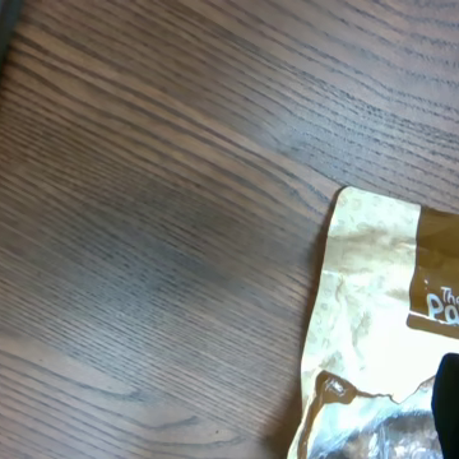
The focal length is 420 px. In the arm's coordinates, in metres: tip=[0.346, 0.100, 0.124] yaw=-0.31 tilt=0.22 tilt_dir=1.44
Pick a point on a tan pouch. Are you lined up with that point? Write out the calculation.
Tan pouch: pixel (444, 282)
Where the gripper would land: (216, 234)
Offset right in the picture ≈ 0.114 m
Offset up in the picture ≈ -0.017 m
Picture right, in the arm's axes = (cos(yaw), sin(yaw)) = (cos(-0.31), sin(-0.31)) = (0.952, -0.305)
Picture up, in the arm's axes = (-sin(yaw), cos(yaw)) = (0.305, 0.952)
Move = offset right * picture right + offset up * picture up = 0.114 * (0.952, -0.305) + (-0.017) * (0.305, 0.952) = (0.103, -0.051) m
Target = tip + move = (0.346, 0.100) + (0.103, -0.051) = (0.449, 0.049) m
Length of the move = sqrt(0.103^2 + (-0.051)^2) = 0.115 m
Lined up (within 0.02 m)? 0.115 >= 0.02, so no
